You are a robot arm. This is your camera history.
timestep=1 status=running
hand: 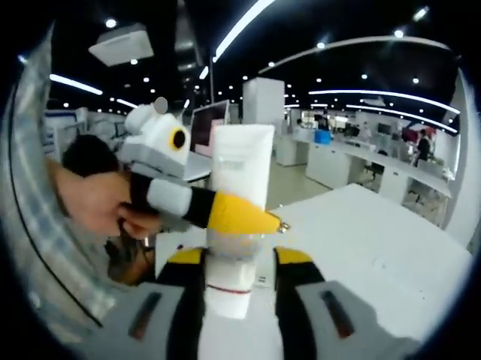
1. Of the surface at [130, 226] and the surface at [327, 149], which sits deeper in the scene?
The surface at [327, 149]
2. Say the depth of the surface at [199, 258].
Around 3.6 inches
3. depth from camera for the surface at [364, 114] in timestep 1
Around 157.2 inches
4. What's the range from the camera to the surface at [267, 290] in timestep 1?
Around 11.5 inches
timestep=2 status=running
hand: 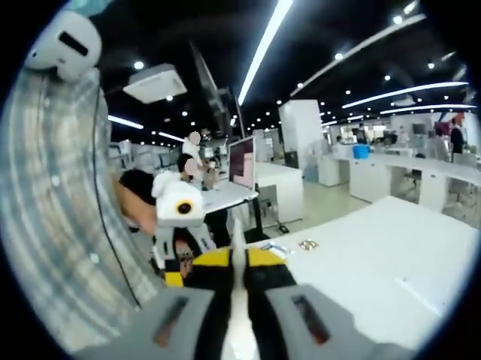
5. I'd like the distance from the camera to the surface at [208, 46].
Around 68.1 inches
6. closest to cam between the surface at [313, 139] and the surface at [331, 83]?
The surface at [331, 83]
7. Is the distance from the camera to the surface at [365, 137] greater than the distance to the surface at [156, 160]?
No
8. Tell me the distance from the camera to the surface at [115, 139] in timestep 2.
Around 161.3 inches
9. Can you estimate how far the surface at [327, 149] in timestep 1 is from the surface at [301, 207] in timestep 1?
Around 87.3 inches
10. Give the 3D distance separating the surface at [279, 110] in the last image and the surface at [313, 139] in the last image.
Around 61.6 inches
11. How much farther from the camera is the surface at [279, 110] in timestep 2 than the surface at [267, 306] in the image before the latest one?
181.3 inches
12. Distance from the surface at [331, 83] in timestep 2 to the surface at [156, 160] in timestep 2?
Around 248.8 inches
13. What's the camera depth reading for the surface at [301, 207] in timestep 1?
Around 25.3 inches
